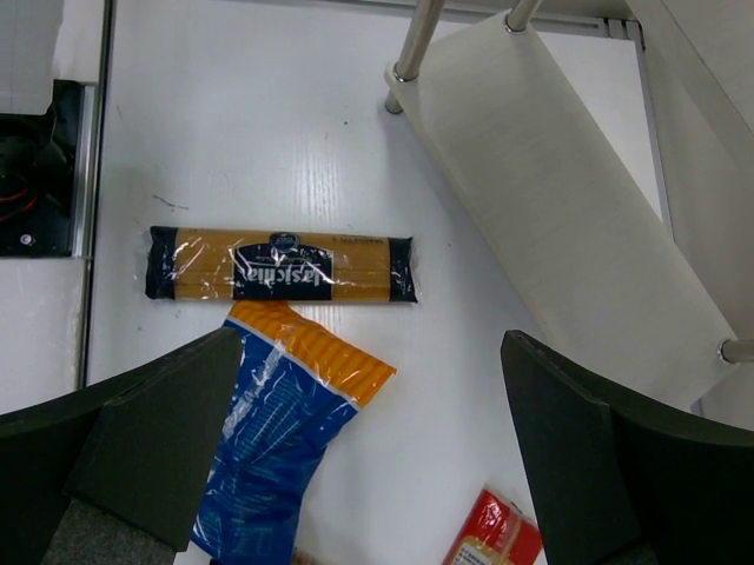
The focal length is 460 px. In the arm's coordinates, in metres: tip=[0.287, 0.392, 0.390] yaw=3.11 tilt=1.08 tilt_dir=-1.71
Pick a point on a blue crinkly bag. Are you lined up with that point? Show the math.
Blue crinkly bag: pixel (277, 436)
Where the gripper would land if lowered vertically: (317, 361)
Gap right in the image ~ -0.035 m
Gap up in the image ~ -0.069 m
Image right, in the arm's axes = (cos(yaw), sin(yaw)) = (cos(3.11), sin(3.11)) = (-1.000, 0.032)
Image up, in the arm's axes = (-sin(yaw), cos(yaw)) = (-0.032, -1.000)
Move = gap right * image right + gap up * image up = -0.035 * (-1.000, 0.032) + (-0.069) * (-0.032, -1.000) = (0.037, 0.068) m
Goal = tip + move = (0.287, 0.392) + (0.037, 0.068) = (0.324, 0.460) m
Length of the move = sqrt(0.037**2 + 0.068**2) = 0.077 m
Lined up (within 0.02 m)? 0.077 >= 0.02, so no
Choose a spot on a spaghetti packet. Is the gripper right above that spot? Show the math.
Spaghetti packet: pixel (283, 266)
Where the gripper would land if lowered vertically: (317, 361)
Gap right in the image ~ -0.038 m
Gap up in the image ~ 0.100 m
Image right, in the arm's axes = (cos(yaw), sin(yaw)) = (cos(3.11), sin(3.11)) = (-1.000, 0.032)
Image up, in the arm's axes = (-sin(yaw), cos(yaw)) = (-0.032, -1.000)
Move = gap right * image right + gap up * image up = -0.038 * (-1.000, 0.032) + 0.100 * (-0.032, -1.000) = (0.035, -0.101) m
Goal = tip + move = (0.287, 0.392) + (0.035, -0.101) = (0.322, 0.291) m
Length of the move = sqrt(0.035**2 + (-0.101)**2) = 0.107 m
Lined up (within 0.02 m)? 0.107 >= 0.02, so no
